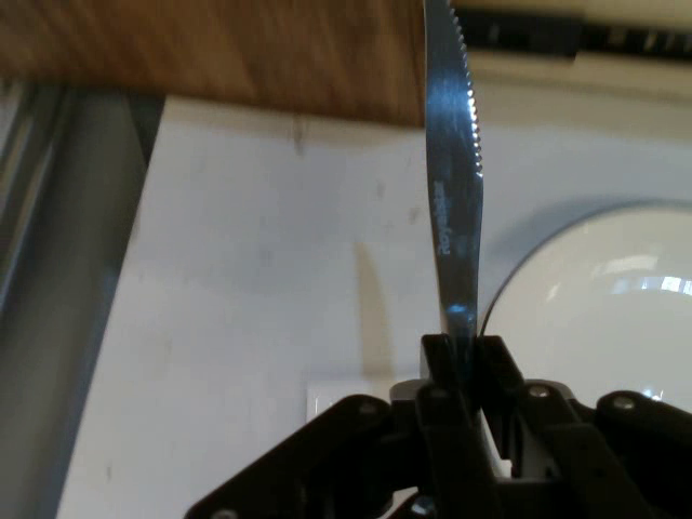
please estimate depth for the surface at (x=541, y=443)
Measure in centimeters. 11.3 cm
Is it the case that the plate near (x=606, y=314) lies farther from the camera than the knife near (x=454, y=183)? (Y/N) Y
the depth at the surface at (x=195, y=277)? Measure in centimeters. 41.1 cm
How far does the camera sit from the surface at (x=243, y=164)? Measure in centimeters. 43.2 cm
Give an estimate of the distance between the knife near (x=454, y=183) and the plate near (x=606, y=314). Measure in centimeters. 21.0 cm
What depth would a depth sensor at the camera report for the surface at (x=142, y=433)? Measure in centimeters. 38.3 cm
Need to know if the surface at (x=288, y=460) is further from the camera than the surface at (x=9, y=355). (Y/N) N
